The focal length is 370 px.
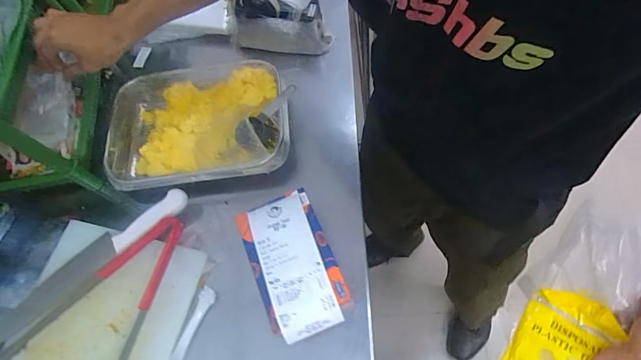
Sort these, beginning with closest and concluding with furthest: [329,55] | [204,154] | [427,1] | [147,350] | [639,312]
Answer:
[427,1] → [639,312] → [147,350] → [204,154] → [329,55]

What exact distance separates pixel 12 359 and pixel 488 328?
1.21m

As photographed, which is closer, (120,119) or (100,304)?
(100,304)

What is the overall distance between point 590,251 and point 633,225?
58mm

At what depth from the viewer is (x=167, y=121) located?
25.86 inches

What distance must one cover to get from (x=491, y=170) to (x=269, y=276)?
0.32 meters

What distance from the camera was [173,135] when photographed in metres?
0.63

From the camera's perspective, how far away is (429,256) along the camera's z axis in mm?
1362

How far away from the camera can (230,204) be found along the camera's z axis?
624 millimetres

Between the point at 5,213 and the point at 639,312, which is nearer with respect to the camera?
the point at 639,312

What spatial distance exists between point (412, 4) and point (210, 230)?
0.45m

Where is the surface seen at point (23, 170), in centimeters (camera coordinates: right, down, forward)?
(-52.1, -1.7, 66.9)

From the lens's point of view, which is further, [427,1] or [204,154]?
[204,154]

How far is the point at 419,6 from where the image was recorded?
0.29 metres

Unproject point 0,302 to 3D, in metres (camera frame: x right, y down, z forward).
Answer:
(-0.538, 0.206, 0.639)

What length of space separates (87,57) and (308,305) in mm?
486

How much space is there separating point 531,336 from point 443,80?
35.6cm

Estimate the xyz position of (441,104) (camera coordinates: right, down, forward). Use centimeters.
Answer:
(15.8, -9.8, 48.0)

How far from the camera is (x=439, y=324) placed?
4.203ft

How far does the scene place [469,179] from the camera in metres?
0.50

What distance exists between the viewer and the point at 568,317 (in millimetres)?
463

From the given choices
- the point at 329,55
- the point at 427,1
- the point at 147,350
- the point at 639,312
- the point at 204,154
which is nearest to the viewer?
the point at 427,1

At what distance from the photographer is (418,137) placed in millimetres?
530
